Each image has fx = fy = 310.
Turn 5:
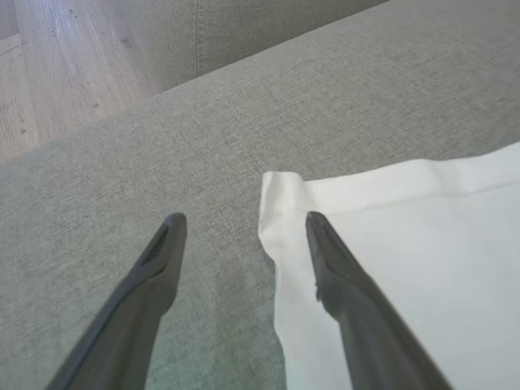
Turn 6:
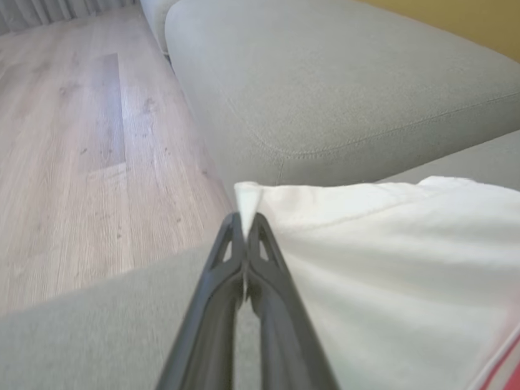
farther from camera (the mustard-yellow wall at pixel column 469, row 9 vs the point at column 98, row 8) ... the point at column 98, row 8
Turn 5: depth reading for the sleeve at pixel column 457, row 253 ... 119 mm
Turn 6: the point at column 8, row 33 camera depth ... 2529 mm
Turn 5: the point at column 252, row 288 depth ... 119 mm
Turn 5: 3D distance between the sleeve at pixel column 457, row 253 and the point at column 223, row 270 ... 91 mm
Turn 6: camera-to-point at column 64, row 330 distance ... 239 mm
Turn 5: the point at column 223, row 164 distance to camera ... 149 mm
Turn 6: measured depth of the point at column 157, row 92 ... 1384 mm
